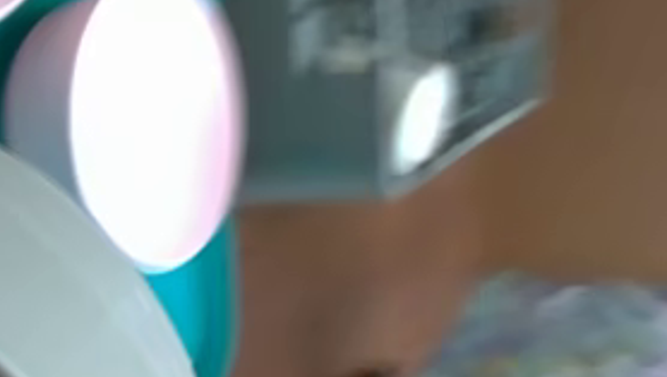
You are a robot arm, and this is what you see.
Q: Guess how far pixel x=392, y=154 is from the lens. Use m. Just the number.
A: 0.433
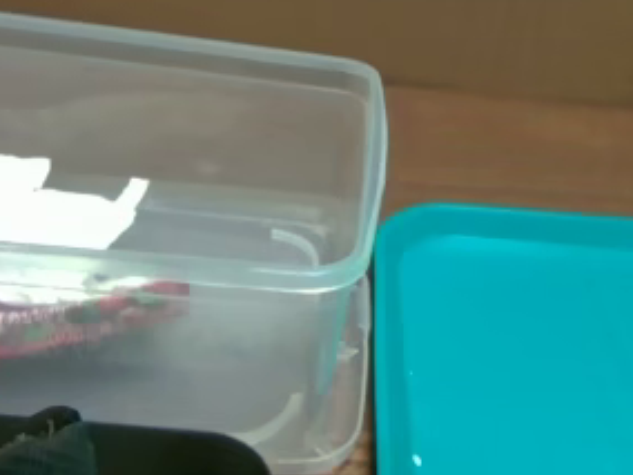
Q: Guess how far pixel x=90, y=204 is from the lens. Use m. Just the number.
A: 0.335
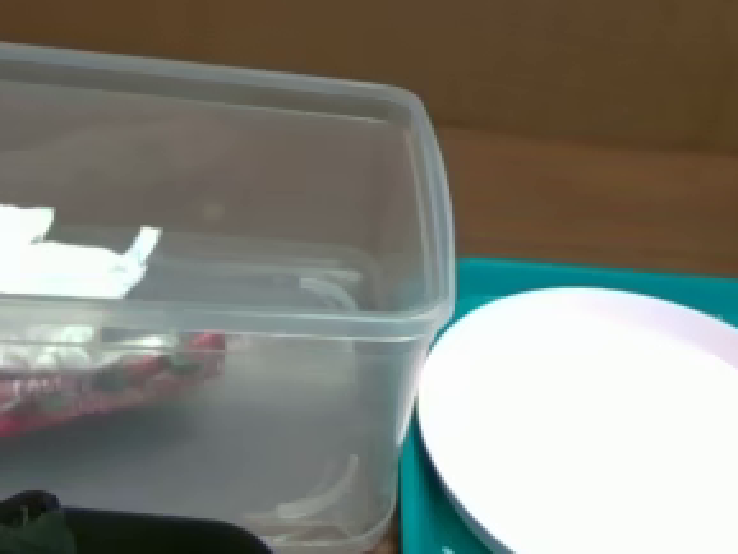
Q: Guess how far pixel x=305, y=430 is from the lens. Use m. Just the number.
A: 0.260
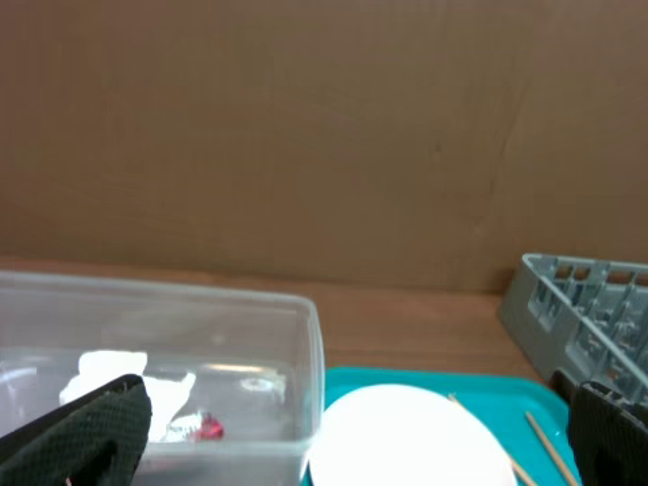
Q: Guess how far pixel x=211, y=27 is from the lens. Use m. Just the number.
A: 0.534
